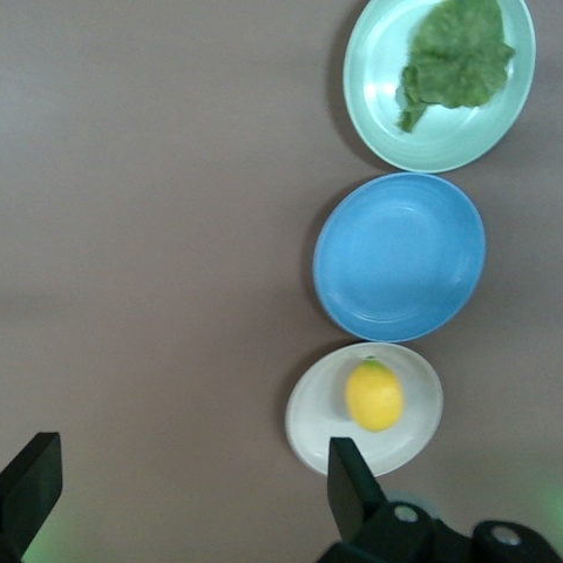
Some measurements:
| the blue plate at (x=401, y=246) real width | 200mm. |
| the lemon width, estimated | 73mm. |
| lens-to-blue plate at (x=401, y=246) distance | 529mm. |
